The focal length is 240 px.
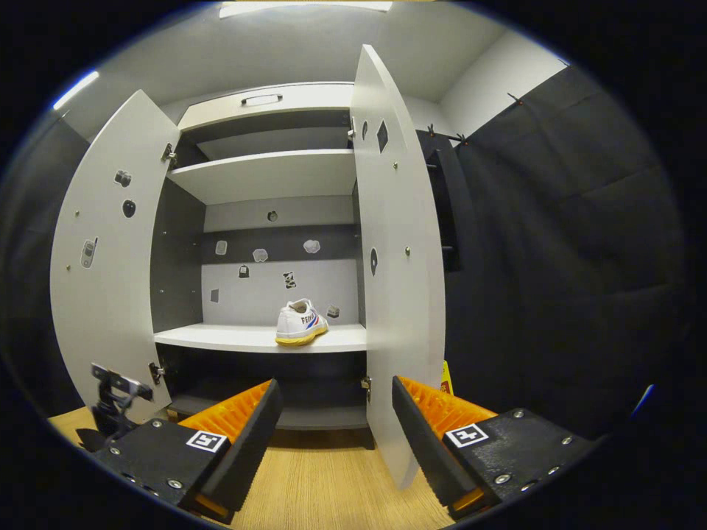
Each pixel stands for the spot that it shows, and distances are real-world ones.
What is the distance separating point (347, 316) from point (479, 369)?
2.278 ft

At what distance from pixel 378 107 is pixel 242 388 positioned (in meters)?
0.766

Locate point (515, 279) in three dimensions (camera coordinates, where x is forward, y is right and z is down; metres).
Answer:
(0.770, 0.647, 0.058)

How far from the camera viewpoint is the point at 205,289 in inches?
24.63

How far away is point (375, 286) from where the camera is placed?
13.45 inches

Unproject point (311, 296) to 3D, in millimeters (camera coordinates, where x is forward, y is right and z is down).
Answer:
(660, -118, 102)

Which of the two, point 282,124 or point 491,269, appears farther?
point 491,269

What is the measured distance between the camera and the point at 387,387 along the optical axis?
267 mm

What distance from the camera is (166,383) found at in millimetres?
363

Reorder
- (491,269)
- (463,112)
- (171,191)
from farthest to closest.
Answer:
(463,112) → (491,269) → (171,191)

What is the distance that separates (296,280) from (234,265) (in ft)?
0.662

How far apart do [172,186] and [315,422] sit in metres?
0.741

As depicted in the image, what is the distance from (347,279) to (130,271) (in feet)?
1.839

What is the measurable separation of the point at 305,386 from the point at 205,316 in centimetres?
39.6

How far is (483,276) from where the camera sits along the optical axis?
3.035ft

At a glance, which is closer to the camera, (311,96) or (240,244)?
(311,96)

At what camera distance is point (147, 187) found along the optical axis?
0.338m

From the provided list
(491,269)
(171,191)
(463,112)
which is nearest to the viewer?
(171,191)

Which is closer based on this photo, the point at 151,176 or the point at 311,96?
the point at 151,176

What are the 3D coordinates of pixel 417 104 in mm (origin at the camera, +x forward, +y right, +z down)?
(1576, 609, -1610)

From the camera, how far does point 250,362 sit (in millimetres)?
627

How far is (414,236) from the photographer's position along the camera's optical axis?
0.200 meters

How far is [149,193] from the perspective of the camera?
35.2cm
